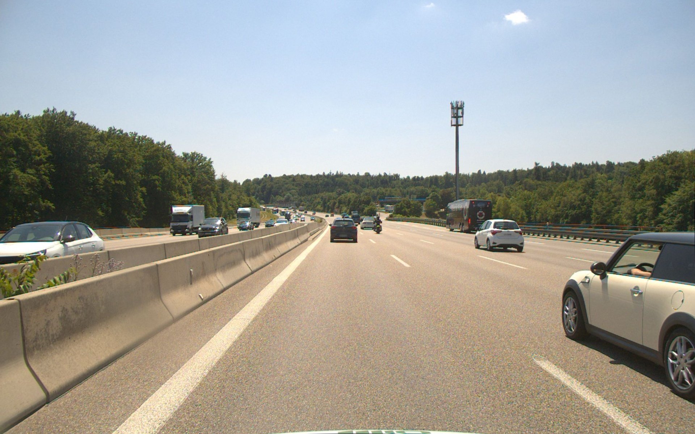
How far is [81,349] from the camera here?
5.53 meters

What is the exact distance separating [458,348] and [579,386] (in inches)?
67.7

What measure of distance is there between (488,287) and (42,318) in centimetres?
984

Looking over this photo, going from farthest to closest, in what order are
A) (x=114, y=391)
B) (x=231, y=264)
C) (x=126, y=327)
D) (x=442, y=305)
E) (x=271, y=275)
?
1. (x=271, y=275)
2. (x=231, y=264)
3. (x=442, y=305)
4. (x=126, y=327)
5. (x=114, y=391)

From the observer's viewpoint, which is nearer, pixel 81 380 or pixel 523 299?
pixel 81 380

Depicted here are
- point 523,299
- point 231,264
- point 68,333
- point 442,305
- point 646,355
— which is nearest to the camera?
point 68,333

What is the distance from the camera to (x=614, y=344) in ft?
21.1

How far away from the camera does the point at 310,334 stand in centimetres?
761

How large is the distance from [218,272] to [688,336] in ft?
28.6

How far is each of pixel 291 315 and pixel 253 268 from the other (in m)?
6.50

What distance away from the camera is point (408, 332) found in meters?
7.73

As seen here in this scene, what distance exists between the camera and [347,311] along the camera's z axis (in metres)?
9.52

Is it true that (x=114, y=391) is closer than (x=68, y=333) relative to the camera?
Yes

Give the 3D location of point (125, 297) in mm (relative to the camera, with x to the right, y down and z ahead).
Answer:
(-2666, 940, 6829)

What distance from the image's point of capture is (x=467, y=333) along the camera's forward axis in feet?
25.2

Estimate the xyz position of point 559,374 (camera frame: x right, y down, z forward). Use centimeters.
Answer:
(203, 152, 577)

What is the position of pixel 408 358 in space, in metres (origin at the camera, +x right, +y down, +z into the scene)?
(0.61, 1.52, 6.39)

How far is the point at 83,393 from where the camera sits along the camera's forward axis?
4.99 meters

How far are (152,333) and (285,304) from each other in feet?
10.4

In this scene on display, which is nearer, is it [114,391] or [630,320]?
[114,391]

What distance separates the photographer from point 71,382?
16.3 ft

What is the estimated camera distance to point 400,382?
5430mm

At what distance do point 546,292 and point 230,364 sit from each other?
817cm
